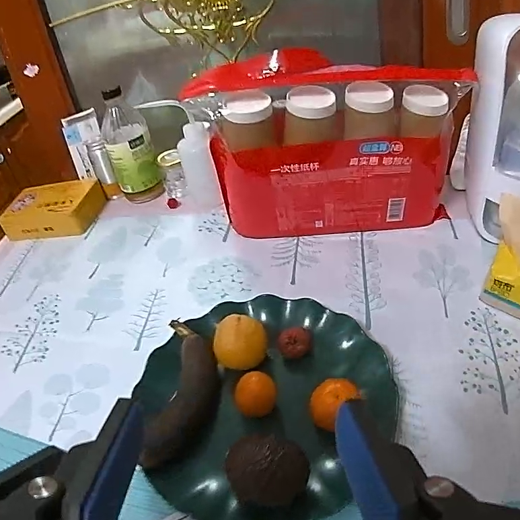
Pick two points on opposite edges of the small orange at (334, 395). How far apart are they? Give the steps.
True size ≈ 4.6 cm
Edges: (314, 422), (348, 379)
Apparent size = √((348 − 314)² + (422 − 379)²) = 55 px
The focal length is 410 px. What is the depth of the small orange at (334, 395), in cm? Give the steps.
Depth = focal length × true size / apparent size = 410 × 4.6 / 55 = 34.3 cm
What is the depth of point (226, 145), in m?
0.43
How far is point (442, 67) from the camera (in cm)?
48.6
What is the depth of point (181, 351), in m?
0.40
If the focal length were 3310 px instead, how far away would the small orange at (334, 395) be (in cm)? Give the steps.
Depth = focal length × true size / apparent size = 3310 × 4.6 / 55 = 276.8 cm
